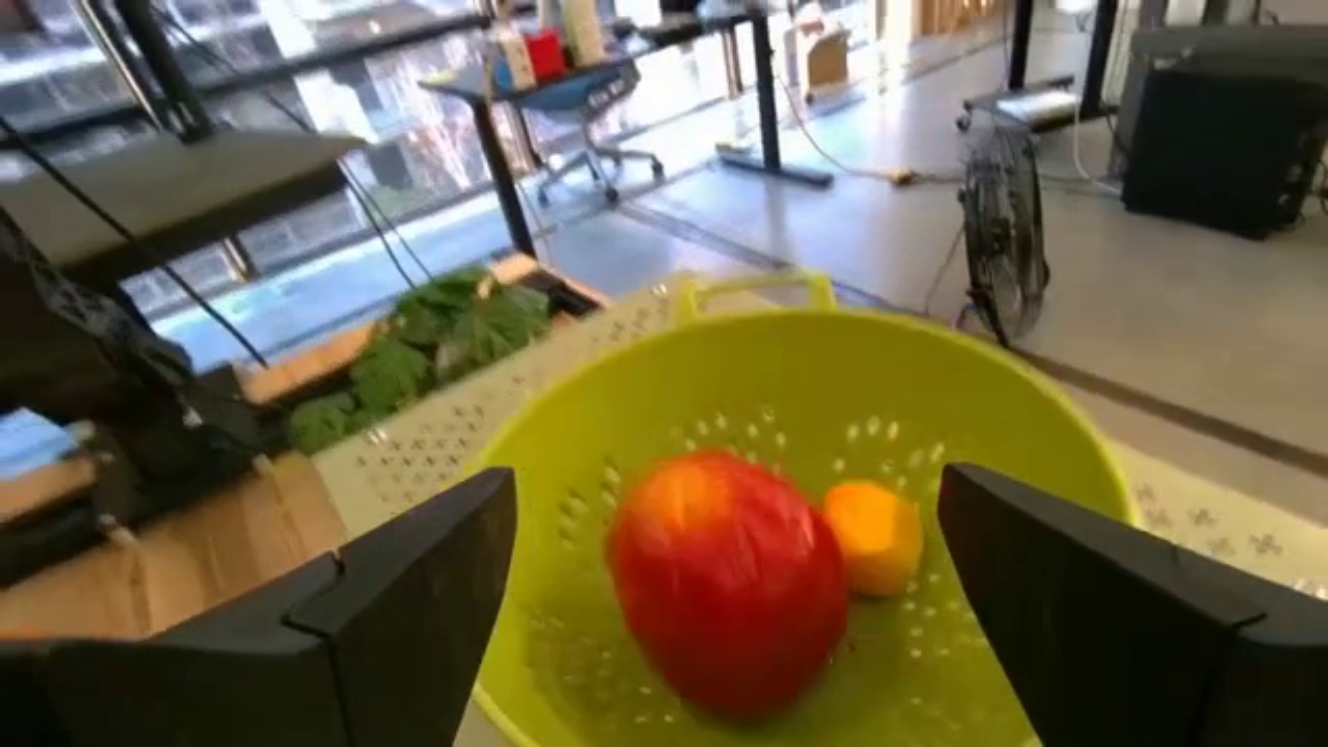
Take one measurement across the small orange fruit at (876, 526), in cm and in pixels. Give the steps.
Physical size ~ 3.2 cm
Opposite edges: (859, 481), (902, 593)
Apparent size = sqrt((902 - 859)**2 + (593 - 481)**2) = 120 px
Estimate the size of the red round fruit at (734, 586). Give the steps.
Physical size ~ 6.2 cm
Opposite edges: (634, 487), (821, 673)
Apparent size = sqrt((821 - 634)**2 + (673 - 487)**2) = 264 px
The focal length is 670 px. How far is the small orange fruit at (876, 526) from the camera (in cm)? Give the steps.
Depth = focal length * physical size / apparent size = 670 * 3.2 / 120 = 17.9 cm
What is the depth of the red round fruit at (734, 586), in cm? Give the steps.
Depth = focal length * physical size / apparent size = 670 * 6.2 / 264 = 15.7 cm
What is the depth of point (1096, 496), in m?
0.148
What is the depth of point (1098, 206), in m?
2.546
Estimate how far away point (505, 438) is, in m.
0.185
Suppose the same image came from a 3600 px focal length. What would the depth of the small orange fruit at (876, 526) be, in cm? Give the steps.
Depth = focal length * physical size / apparent size = 3600 * 3.2 / 120 = 96.0 cm
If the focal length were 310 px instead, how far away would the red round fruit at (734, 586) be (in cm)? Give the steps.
Depth = focal length * physical size / apparent size = 310 * 6.2 / 264 = 7.3 cm
